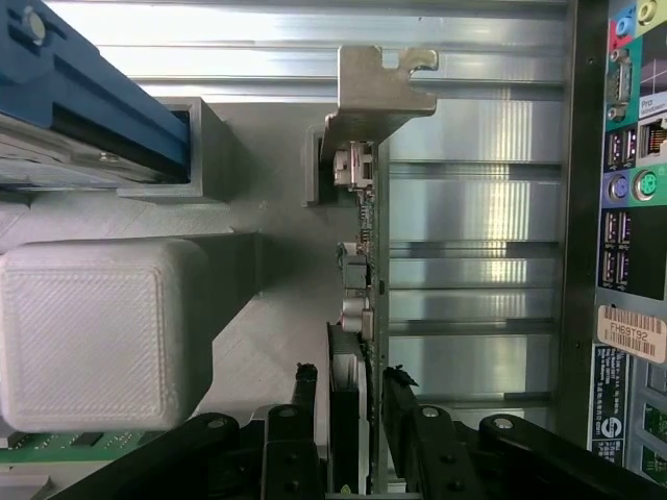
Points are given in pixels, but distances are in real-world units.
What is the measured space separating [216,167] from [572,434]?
212 mm

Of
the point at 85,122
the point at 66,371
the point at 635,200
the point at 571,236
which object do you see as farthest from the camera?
the point at 571,236

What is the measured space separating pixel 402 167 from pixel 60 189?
0.162 m

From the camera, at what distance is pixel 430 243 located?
8.16 inches

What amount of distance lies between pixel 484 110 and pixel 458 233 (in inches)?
2.45

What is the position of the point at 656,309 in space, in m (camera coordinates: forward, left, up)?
(0.160, -0.127, -0.022)

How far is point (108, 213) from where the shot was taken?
0.194m

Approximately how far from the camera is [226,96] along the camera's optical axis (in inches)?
7.84

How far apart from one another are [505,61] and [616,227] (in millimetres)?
95

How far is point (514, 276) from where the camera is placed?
20.9 cm

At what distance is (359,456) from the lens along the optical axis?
0.129 metres

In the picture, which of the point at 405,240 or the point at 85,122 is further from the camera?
the point at 405,240

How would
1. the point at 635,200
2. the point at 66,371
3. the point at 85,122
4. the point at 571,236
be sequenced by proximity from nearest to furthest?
1. the point at 66,371
2. the point at 85,122
3. the point at 635,200
4. the point at 571,236

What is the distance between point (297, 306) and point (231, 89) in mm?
111

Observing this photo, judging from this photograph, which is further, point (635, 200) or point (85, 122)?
point (635, 200)

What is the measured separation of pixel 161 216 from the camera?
7.69 inches

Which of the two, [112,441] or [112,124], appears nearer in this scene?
[112,124]

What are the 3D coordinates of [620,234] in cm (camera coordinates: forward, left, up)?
(17.7, -12.6, 0.9)

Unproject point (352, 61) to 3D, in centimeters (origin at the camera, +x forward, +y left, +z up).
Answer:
(7.6, -0.4, 3.6)

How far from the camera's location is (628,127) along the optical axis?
0.172m

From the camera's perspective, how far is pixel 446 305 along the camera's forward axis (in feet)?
0.688

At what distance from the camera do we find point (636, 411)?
194 mm

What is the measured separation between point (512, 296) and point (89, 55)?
0.656 feet
